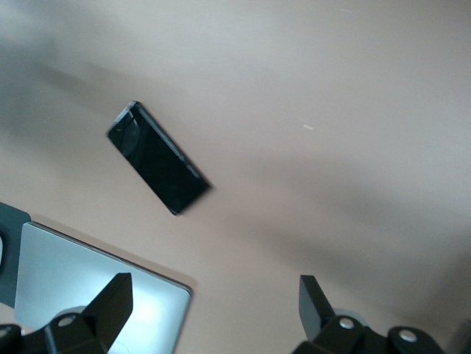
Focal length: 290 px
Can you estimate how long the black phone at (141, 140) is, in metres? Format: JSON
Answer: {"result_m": 0.160}
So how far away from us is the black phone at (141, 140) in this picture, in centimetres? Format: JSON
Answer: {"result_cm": 40.1}
